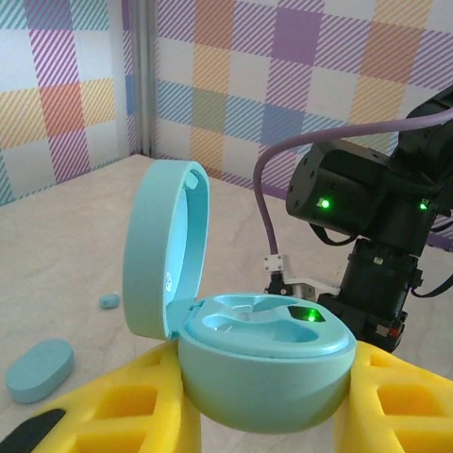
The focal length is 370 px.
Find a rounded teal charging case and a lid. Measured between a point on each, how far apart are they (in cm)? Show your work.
Rounded teal charging case: at (266, 359), depth ≈ 6.4 cm
Lid: at (166, 244), depth ≈ 6.6 cm
Offset in the image plane ≈ 2.6 cm
Depth offset = 6.6 - 6.4 = 0.2 cm
Total distance = √(offset in the image plane² + depth offset²) = √(2.6² + 0.2²) = 2.6 cm
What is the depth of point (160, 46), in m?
0.80
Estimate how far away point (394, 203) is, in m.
0.30
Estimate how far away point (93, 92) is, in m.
0.74
